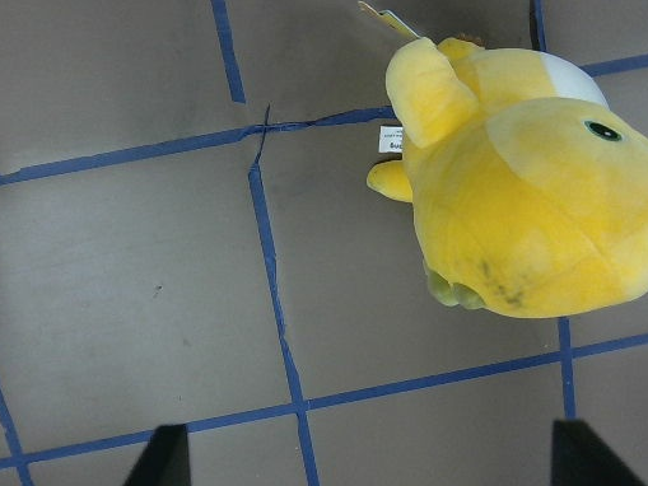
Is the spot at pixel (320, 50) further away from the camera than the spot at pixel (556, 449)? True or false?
true
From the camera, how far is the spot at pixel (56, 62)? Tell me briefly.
Roughly 43.1 cm.
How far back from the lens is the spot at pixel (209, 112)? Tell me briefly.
Depth: 44.7 cm.
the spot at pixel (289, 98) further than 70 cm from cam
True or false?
false
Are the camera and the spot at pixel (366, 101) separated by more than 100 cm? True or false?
false
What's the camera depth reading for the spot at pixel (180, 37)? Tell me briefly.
The depth is 43.2 cm.
